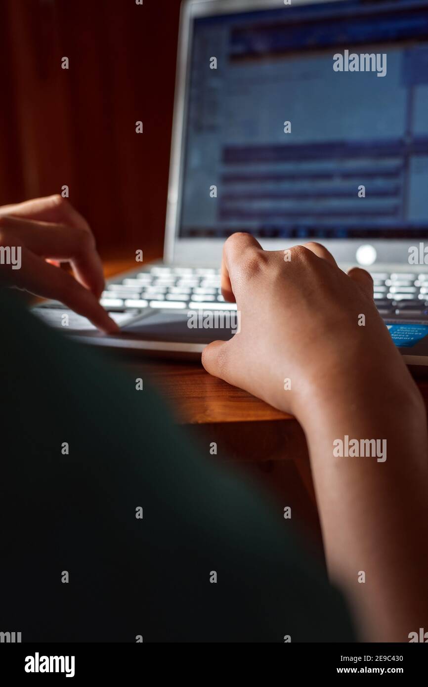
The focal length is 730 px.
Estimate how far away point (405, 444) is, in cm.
49.1
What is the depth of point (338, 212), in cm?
89.5
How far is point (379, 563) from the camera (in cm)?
47.8
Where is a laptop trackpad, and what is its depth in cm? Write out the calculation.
Location: (183, 326)
Edges: (121, 327), (235, 325)
Size in the image = sqrt((235 - 121)**2 + (327 - 325)**2) = 114 px
Physical size ~ 10.0 cm
Distance from the camera = focal length * physical size / size in the image = 730 * 10.0 / 114 = 64.0 cm
